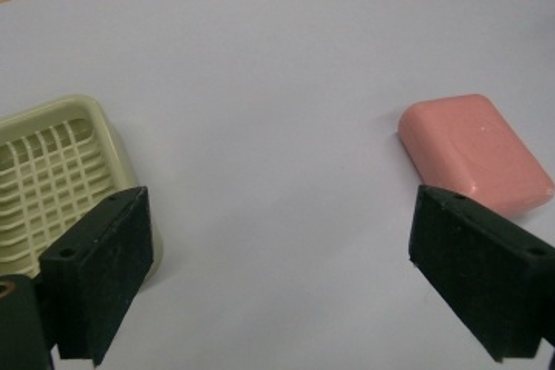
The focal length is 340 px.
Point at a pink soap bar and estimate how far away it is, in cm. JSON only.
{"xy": [472, 158], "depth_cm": 18.2}
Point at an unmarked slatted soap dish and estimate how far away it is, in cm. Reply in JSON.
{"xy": [40, 164], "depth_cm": 20.4}
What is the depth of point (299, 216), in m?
0.197
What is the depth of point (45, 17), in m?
0.302
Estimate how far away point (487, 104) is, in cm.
20.1
